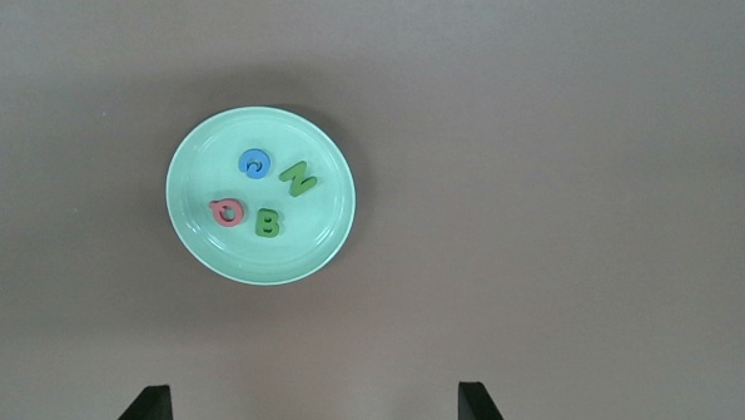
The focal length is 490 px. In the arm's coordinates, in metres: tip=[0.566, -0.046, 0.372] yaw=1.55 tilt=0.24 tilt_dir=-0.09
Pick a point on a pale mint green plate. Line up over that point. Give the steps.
Pale mint green plate: at (298, 241)
Spot straight below the gripper: (338, 153)
Offset right in the image: about -0.047 m
Offset up in the image: about -0.105 m
Image right, in the arm's axes = (cos(yaw), sin(yaw)) = (cos(1.55), sin(1.55)) = (0.021, 1.000)
Image up, in the arm's axes = (-sin(yaw), cos(yaw)) = (-1.000, 0.021)
Move = offset right * image right + offset up * image up = -0.047 * (0.021, 1.000) + (-0.105) * (-1.000, 0.021) = (0.104, -0.049) m
Target = tip + move = (0.566, -0.046) + (0.104, -0.049) = (0.670, -0.095) m
Distance to move = sqrt(0.104^2 + (-0.049)^2) = 0.115 m
Lined up to begin with (within 0.02 m)? 0.115 >= 0.02, so no
